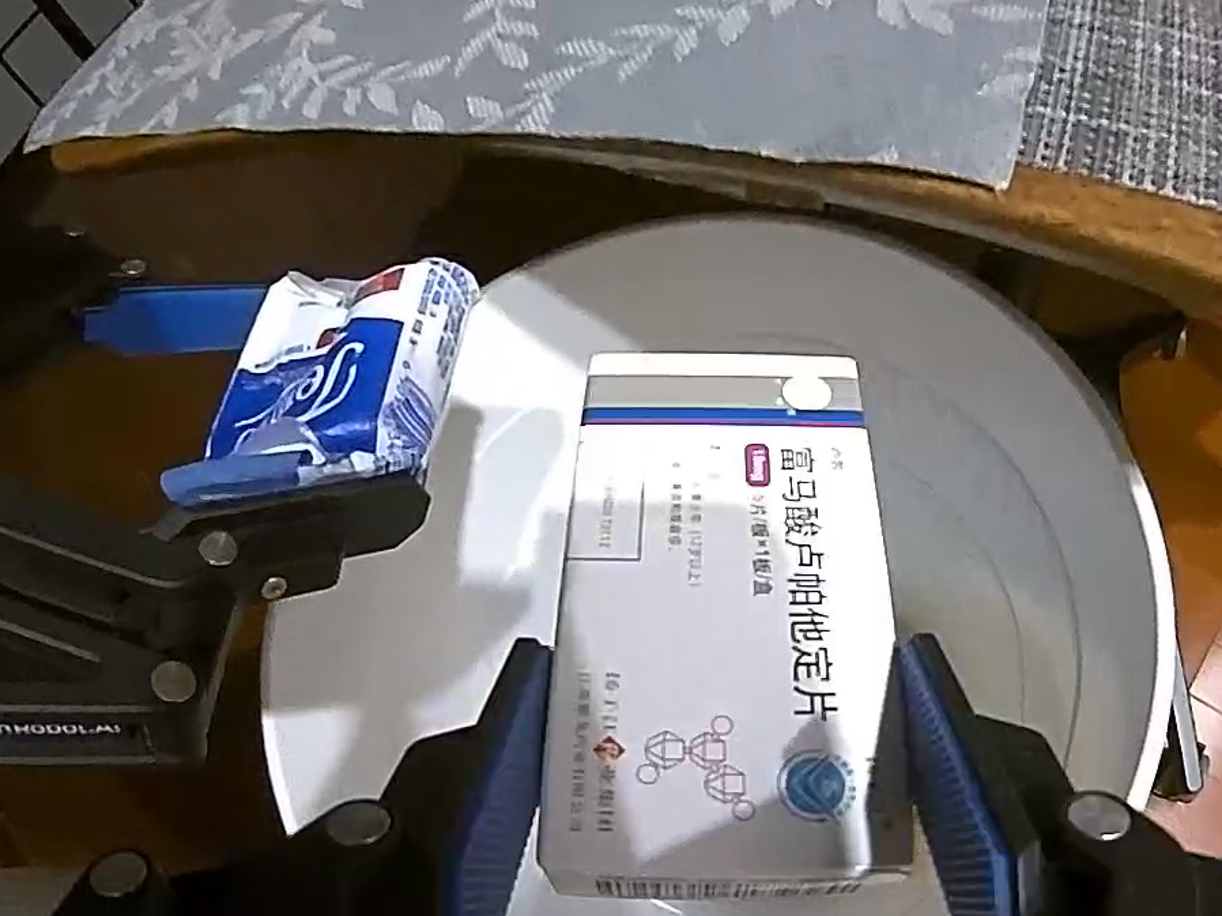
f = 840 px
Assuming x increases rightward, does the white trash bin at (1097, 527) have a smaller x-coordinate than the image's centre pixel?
no
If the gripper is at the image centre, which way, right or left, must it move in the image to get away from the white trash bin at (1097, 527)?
left
